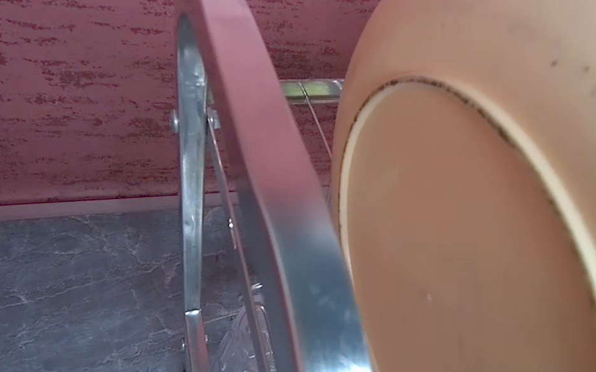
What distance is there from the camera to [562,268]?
0.247ft

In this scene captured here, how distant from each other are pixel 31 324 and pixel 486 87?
1.606 feet

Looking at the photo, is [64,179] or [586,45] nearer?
[586,45]

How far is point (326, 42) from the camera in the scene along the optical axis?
450 mm

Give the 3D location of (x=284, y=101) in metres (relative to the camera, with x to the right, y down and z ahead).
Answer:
(-0.002, -0.016, 0.085)

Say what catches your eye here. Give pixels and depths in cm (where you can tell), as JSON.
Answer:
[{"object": "yellow plate", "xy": [485, 288]}, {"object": "handle", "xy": [255, 164], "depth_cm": 7.6}, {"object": "clear glass", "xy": [248, 367]}]

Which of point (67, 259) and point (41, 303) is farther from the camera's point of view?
point (67, 259)

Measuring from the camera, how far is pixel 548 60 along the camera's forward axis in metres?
0.075

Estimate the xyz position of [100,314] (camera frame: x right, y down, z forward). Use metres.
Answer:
(-0.202, 0.124, 0.464)

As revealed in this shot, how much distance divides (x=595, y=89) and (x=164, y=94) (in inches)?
17.35

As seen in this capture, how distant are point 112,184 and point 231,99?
0.509 m

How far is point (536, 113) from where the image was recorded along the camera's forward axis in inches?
3.01

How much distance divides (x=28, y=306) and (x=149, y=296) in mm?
112

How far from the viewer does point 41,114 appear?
447mm

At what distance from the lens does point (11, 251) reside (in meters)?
0.484

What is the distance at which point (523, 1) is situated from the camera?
80 mm

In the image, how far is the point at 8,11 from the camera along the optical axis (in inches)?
14.31

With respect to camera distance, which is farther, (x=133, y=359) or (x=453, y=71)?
(x=133, y=359)
